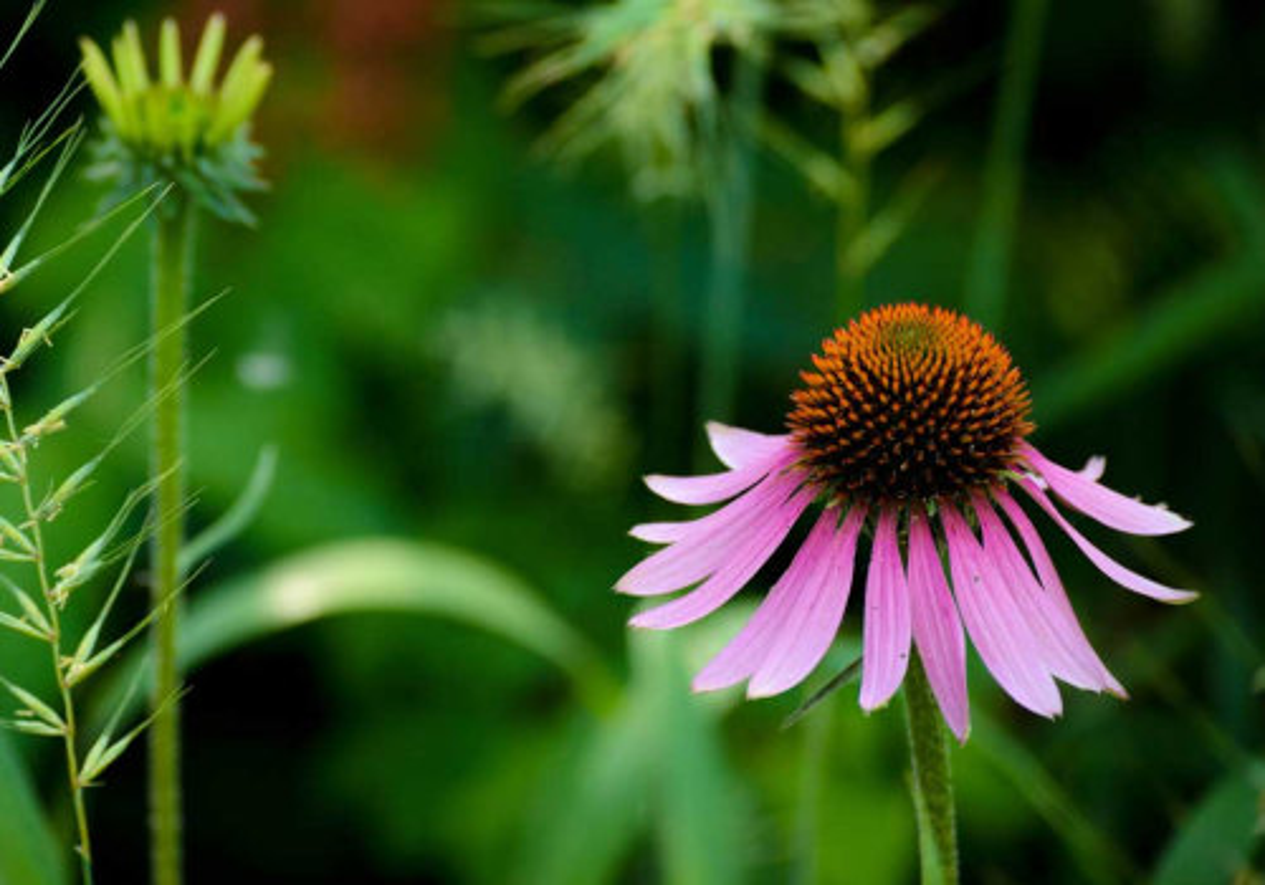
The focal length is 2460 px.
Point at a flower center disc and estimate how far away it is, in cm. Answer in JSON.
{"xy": [909, 408], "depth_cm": 37.5}
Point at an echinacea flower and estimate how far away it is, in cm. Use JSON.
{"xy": [922, 522], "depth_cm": 35.6}
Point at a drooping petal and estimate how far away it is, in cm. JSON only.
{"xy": [937, 628], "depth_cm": 33.3}
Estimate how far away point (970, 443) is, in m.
0.370
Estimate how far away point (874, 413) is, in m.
0.377
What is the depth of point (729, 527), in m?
0.363
